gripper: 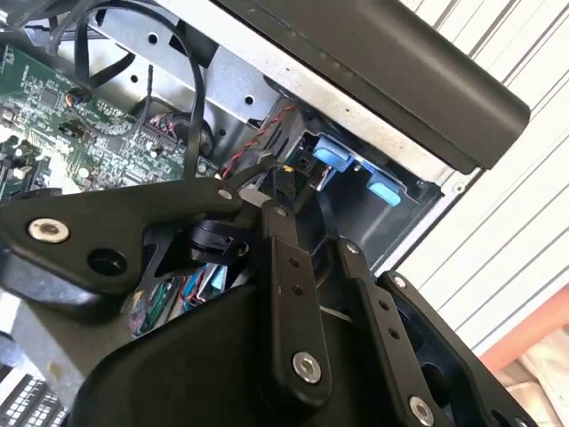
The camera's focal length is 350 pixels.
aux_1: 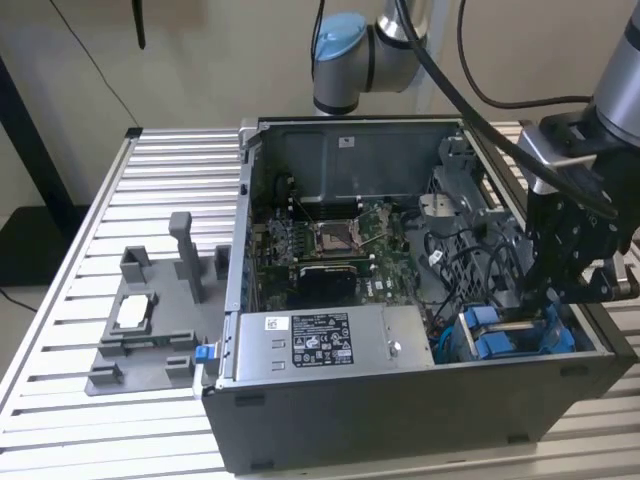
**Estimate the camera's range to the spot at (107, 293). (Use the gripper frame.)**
Around 6.2cm.

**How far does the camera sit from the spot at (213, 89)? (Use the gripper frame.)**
Around 20.1cm.

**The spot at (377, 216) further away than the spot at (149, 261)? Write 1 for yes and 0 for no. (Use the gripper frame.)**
1

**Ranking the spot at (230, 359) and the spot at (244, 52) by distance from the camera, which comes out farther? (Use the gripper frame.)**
The spot at (244, 52).

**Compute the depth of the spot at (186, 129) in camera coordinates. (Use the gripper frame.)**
Around 28.7cm.

